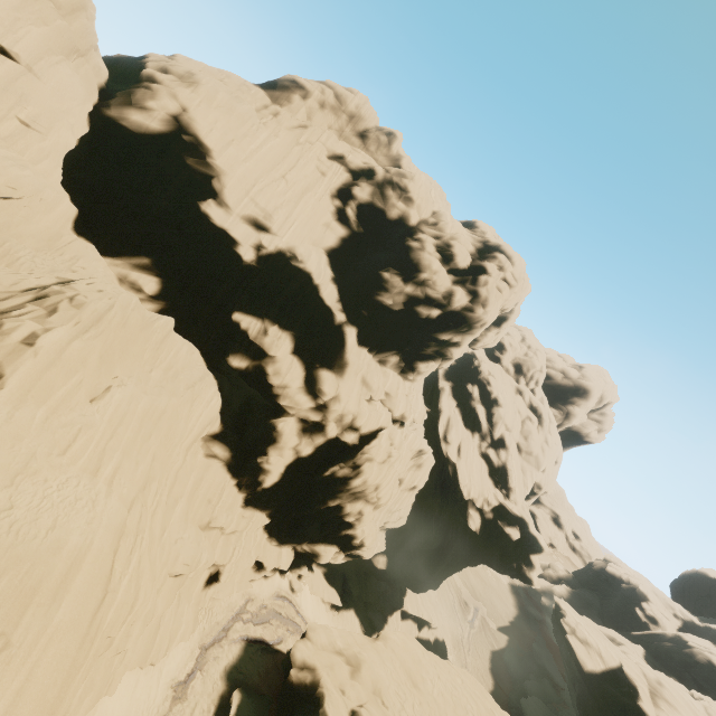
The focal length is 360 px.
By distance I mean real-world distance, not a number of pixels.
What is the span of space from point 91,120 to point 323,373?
929 inches

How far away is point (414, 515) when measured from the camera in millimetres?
43406

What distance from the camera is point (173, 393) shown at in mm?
22094

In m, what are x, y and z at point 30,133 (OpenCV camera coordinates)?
(-18.61, -12.76, 20.36)

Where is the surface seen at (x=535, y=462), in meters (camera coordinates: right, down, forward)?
(24.98, 14.74, 50.44)

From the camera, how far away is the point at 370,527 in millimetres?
34188

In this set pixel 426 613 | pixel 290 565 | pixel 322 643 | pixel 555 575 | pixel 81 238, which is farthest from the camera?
pixel 555 575

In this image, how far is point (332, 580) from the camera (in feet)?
131

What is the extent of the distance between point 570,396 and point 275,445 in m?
64.6

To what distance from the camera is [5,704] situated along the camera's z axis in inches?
387

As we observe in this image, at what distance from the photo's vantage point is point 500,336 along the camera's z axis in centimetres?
4269

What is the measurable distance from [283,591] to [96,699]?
57.7 ft

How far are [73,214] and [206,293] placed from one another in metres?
9.86

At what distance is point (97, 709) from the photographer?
16.1 m

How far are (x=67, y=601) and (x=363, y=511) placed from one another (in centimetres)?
2322

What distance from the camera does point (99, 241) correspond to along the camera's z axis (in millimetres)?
26672

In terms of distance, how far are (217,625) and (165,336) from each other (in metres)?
19.8

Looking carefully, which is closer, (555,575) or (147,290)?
(147,290)

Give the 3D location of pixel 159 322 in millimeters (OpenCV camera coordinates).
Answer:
(-12220, -2169, 22031)

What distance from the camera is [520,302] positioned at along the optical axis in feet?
138

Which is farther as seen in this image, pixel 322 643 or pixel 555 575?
pixel 555 575

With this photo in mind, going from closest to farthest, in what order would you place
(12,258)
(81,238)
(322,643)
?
1. (12,258)
2. (322,643)
3. (81,238)

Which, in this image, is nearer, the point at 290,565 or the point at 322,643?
the point at 322,643
